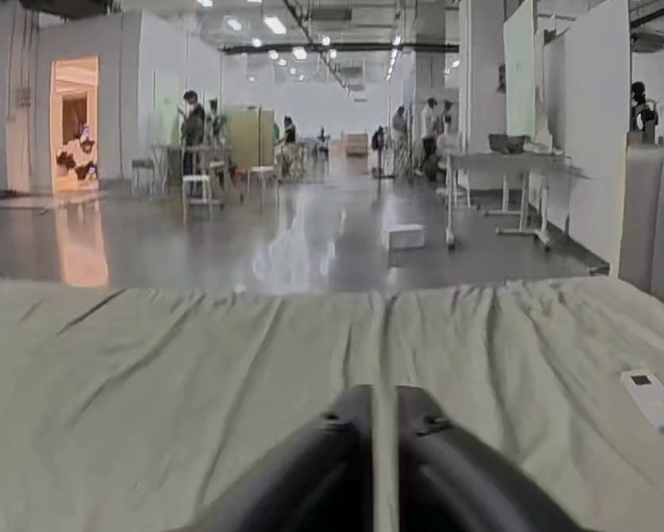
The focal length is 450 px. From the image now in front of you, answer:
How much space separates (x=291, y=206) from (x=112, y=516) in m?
4.954

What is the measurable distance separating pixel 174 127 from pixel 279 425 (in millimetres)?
7913

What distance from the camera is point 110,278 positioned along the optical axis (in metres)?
2.879

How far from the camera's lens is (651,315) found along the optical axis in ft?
2.520

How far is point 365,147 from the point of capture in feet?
22.829

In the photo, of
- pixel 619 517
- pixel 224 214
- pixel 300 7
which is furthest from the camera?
pixel 300 7

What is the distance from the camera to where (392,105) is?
277.21 inches

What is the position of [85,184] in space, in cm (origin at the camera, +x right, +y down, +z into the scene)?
(-422.8, -123.9, 694.6)

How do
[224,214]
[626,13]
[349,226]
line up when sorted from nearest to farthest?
[626,13]
[349,226]
[224,214]

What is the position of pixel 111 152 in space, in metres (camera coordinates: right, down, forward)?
(-3.658, -1.730, 6.753)

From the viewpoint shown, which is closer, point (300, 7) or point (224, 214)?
point (224, 214)

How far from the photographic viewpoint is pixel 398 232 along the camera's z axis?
10.970ft

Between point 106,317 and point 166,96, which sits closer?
point 106,317

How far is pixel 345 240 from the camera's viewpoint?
3789 millimetres

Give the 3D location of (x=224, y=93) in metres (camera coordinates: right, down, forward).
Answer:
(-1.898, -2.888, 7.252)

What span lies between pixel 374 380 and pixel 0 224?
5.606 m

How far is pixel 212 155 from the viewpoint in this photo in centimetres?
631.3

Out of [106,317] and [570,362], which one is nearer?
[570,362]

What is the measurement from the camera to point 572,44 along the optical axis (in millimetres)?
2950

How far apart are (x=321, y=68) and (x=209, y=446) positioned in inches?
289.12

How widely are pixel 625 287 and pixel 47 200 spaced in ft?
23.636

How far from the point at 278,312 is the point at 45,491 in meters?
0.612

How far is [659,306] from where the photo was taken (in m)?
0.793
